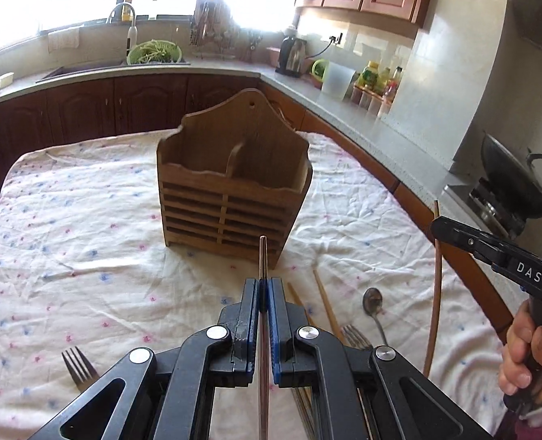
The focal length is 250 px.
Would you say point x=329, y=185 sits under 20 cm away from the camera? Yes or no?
no
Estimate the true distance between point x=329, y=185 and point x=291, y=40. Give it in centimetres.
About 107.0 cm apart.
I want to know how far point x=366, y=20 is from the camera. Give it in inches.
38.2 in or so.
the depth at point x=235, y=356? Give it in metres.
Roughly 0.068 m from the viewpoint.
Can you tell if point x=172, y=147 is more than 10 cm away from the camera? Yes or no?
yes
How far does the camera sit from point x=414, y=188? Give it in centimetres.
Around 52.4 cm.
